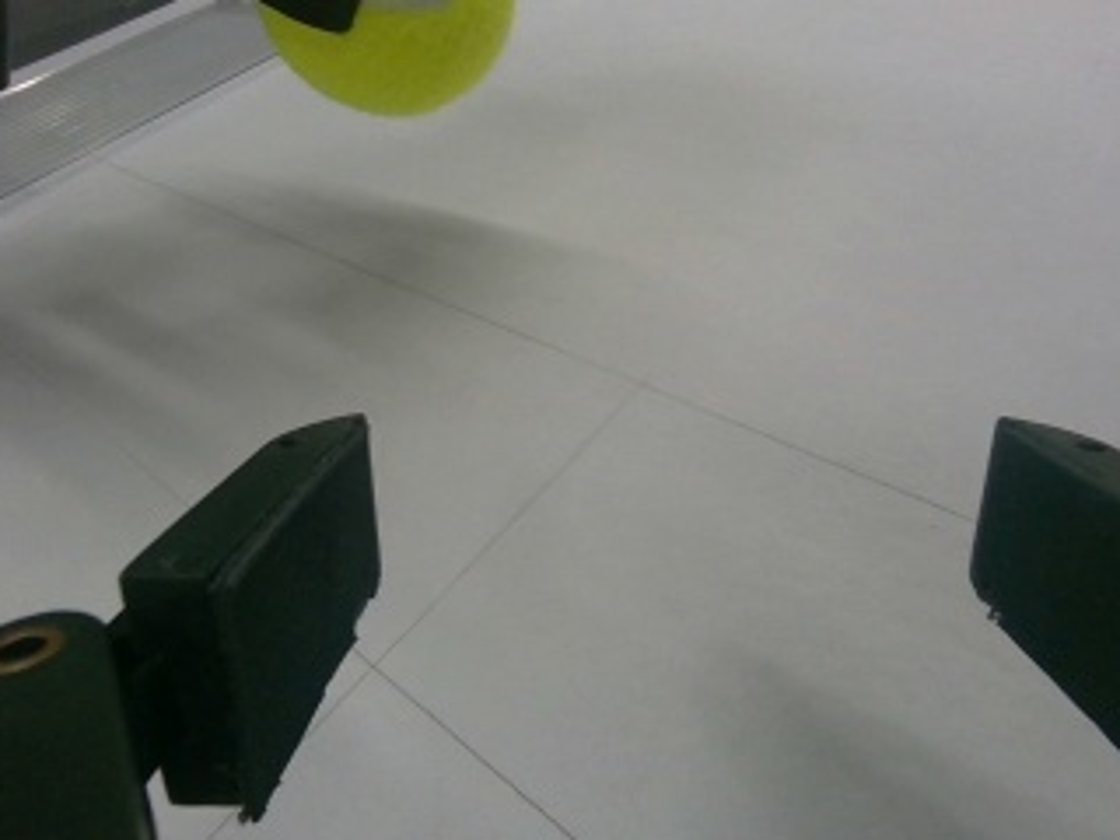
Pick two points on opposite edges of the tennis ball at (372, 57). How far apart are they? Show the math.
Actual size ≈ 5.5 cm
Edges: (285, 57), (495, 57)
Apparent size = 495 − 285 = 210 px
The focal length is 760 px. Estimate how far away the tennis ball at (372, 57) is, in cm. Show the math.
Depth = focal length × actual size / apparent size = 760 × 5.5 / 210 = 19.9 cm
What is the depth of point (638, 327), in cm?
21.4
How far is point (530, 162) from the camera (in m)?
0.291
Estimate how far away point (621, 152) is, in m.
0.285
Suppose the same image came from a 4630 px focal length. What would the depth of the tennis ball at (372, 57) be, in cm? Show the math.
Depth = focal length × actual size / apparent size = 4630 × 5.5 / 210 = 121.3 cm
